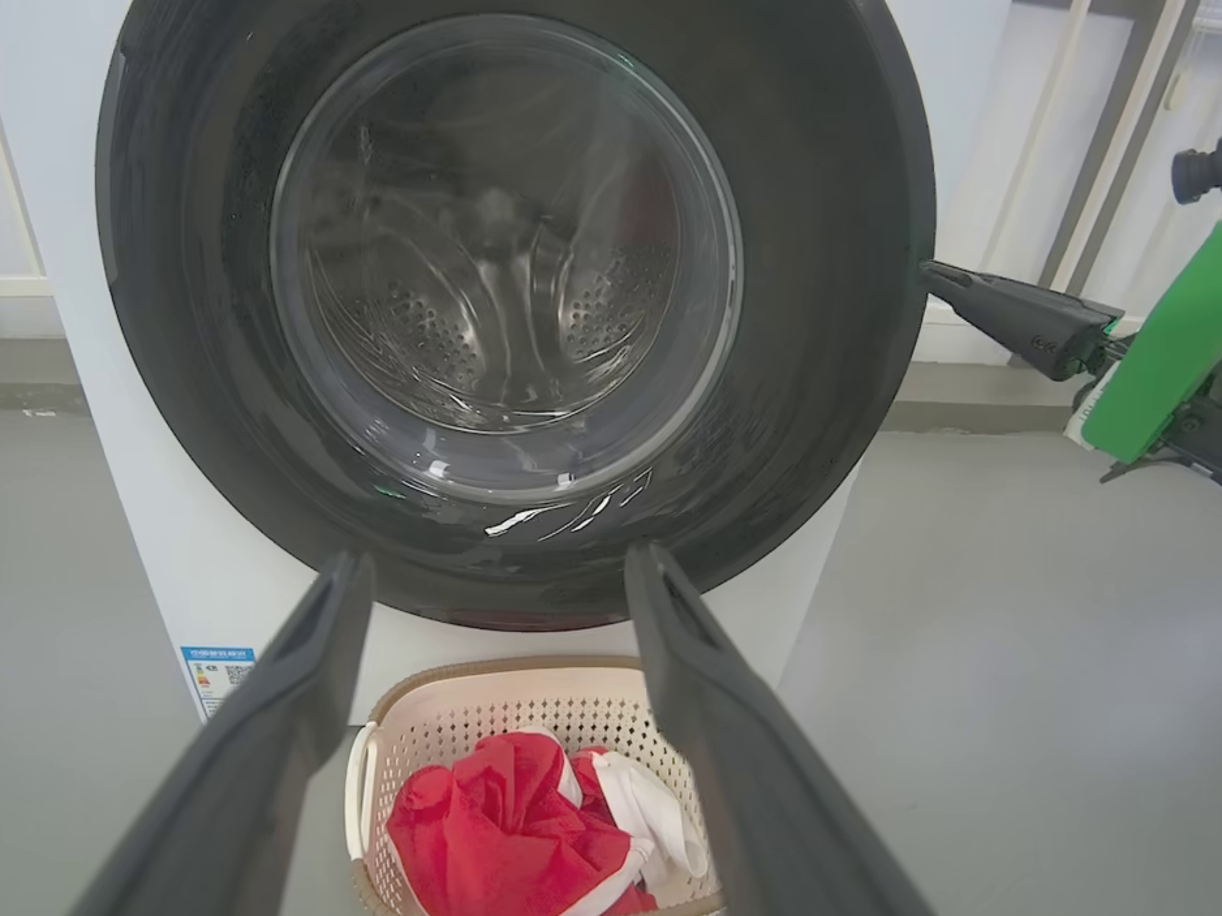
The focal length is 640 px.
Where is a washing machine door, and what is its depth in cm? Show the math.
Pixel: (821, 327)
Edge pixels: (116, 315), (921, 315)
Span in the image = 921 - 116 = 805 px
Actual span: about 47.1 cm
Distance from the camera = focal length * actual span / span in the image = 640 * 47.1 / 805 = 37.4 cm
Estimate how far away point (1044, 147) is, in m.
1.24
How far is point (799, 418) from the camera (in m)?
0.42
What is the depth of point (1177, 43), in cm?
111.5
